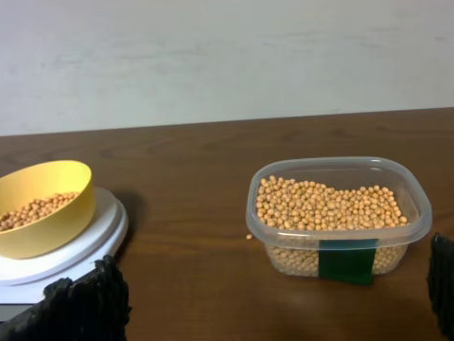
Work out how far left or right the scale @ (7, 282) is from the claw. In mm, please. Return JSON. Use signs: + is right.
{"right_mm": -244}
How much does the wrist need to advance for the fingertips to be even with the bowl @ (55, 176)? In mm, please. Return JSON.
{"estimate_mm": 247}
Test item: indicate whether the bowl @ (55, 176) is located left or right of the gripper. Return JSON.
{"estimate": "left"}
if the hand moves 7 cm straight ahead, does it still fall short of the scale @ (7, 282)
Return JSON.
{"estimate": true}
